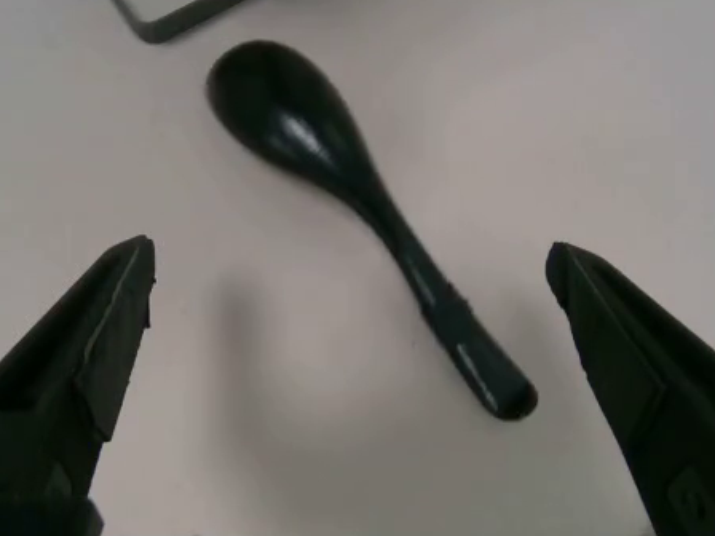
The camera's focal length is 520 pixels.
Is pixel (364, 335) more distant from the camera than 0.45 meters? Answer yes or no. no
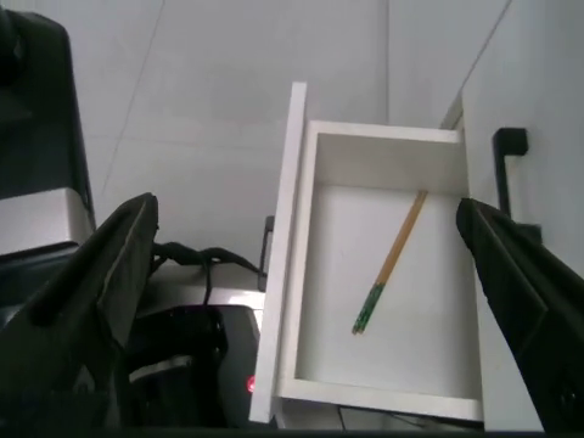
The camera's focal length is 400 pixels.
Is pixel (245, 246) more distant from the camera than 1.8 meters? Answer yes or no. no
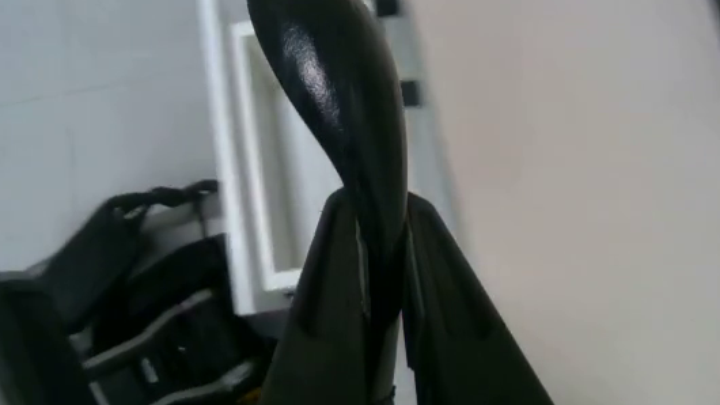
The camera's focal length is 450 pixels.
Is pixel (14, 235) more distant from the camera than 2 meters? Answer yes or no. no
